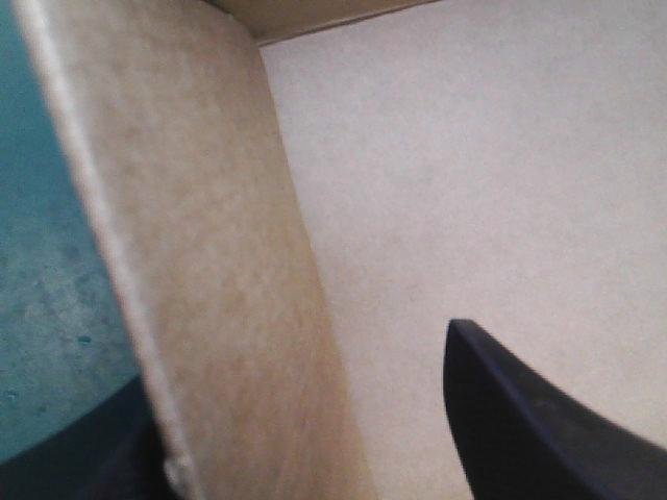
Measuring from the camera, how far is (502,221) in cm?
16.9

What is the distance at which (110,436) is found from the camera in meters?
0.073

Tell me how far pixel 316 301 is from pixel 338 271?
0.016 meters

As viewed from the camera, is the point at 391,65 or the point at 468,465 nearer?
the point at 468,465

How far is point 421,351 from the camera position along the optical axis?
0.175m

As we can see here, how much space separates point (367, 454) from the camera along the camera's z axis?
0.179 metres

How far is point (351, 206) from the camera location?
16.4 cm

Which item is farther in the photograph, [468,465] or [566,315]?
[566,315]

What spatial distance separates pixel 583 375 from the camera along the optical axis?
0.593 feet

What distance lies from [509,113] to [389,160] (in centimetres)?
4.0

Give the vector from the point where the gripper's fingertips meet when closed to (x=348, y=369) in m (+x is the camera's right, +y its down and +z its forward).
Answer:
(0.005, 0.017, 0.053)

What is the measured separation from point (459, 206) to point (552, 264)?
0.038 metres

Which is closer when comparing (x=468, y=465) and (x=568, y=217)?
(x=468, y=465)

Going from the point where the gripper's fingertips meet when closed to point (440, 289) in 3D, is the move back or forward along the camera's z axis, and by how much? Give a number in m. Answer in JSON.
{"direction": "forward", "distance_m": 0.051}

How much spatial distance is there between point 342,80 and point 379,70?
0.039 feet

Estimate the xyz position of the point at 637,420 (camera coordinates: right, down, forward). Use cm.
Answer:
(11.0, 7.0, 18.6)

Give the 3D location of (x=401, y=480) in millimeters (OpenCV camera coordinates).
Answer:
(25, 90, 183)

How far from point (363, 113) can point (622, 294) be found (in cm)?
10.8

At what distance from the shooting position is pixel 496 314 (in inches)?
6.85

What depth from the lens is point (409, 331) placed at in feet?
0.567

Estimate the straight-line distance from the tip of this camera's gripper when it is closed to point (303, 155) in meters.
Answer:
0.067

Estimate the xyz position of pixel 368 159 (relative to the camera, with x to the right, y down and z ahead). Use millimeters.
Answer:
(12, -20, 162)

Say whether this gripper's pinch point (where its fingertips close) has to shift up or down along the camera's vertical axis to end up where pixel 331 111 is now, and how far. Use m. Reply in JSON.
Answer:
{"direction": "up", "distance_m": 0.066}

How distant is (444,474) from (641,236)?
10.6cm

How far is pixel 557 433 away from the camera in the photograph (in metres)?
0.073
